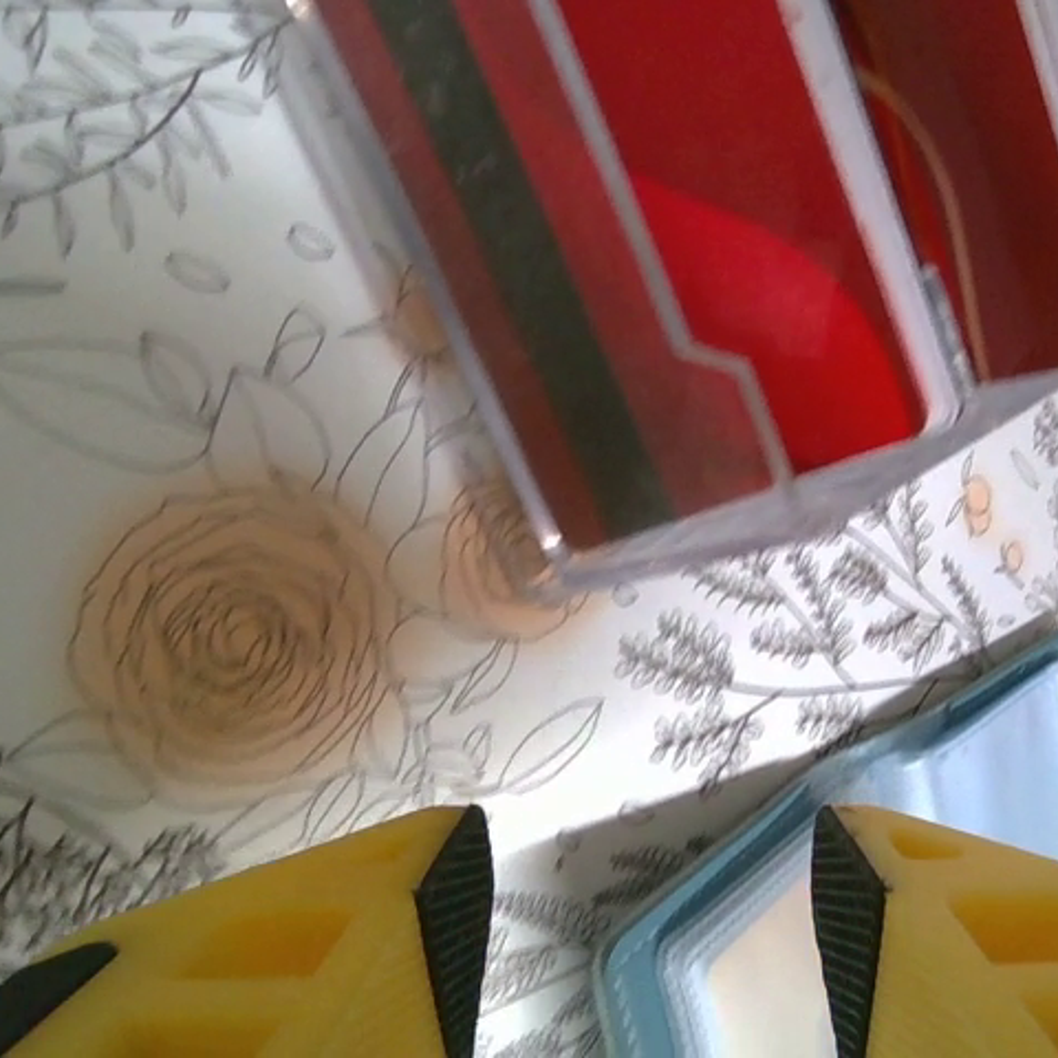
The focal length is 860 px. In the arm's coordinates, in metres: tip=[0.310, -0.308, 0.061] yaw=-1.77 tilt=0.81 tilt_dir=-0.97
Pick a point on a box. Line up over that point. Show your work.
Box: pixel (748, 252)
Spot straight below the gripper: (479, 782)
Gap right in the picture ≈ 0.012 m
Gap up in the picture ≈ 0.068 m
Picture right, in the arm's axes = (cos(yaw), sin(yaw)) = (cos(-1.77), sin(-1.77)) = (-0.198, -0.980)
Picture up, in the arm's axes = (-sin(yaw), cos(yaw)) = (0.980, -0.198)
Move = gap right · picture right + gap up · picture up = 0.012 · (-0.198, -0.980) + 0.068 · (0.980, -0.198) = (0.064, -0.025) m
Target = tip + move = (0.310, -0.308) + (0.064, -0.025) = (0.374, -0.333) m
Distance to move = √(0.064² + (-0.025)²) = 0.069 m
Lined up already (within 0.02 m)? 0.069 ≥ 0.02, so no
